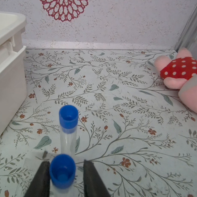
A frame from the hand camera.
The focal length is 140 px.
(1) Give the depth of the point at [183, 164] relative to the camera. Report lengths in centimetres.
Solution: Roughly 28.5 centimetres from the viewpoint.
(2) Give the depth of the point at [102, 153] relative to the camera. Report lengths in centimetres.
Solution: Roughly 26.7 centimetres from the viewpoint.
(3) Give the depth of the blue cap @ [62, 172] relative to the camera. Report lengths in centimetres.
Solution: Roughly 8.1 centimetres from the viewpoint.
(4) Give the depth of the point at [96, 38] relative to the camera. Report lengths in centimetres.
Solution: Roughly 55.1 centimetres from the viewpoint.
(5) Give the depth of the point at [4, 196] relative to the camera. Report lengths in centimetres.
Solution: Roughly 18.9 centimetres from the viewpoint.
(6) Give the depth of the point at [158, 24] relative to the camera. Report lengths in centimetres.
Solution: Roughly 56.4 centimetres from the viewpoint.
